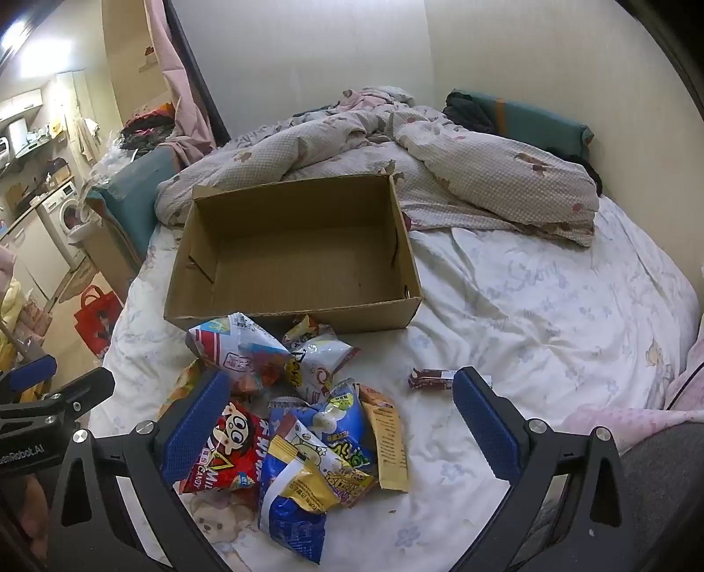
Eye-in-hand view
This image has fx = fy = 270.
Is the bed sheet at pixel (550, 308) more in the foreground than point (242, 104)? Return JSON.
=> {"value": true}
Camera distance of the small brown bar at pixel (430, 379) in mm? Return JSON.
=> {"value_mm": 256}
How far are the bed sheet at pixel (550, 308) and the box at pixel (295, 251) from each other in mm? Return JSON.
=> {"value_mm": 386}
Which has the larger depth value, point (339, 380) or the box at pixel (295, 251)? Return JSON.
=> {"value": "box at pixel (295, 251)"}
